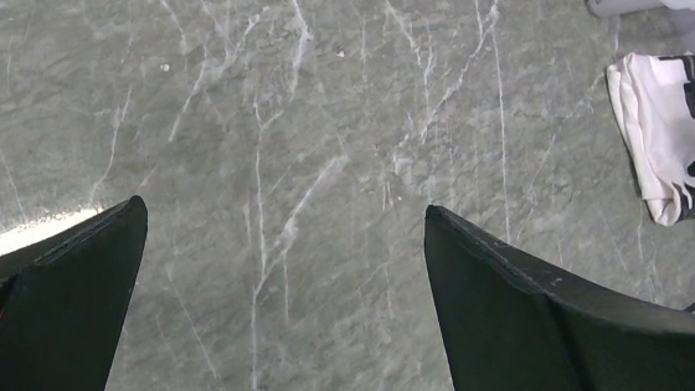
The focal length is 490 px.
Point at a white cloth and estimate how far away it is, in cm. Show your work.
Pixel: (653, 91)
Opposite edges: (654, 57), (654, 220)
Apparent size = 220 - 57 = 163 px
Actual size: about 21.6 cm
Distance from the camera = focal length * actual size / apparent size = 490 * 21.6 / 163 = 64.9 cm
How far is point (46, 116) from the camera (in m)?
0.382
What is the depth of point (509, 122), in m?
0.567
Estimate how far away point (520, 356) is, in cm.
8.5
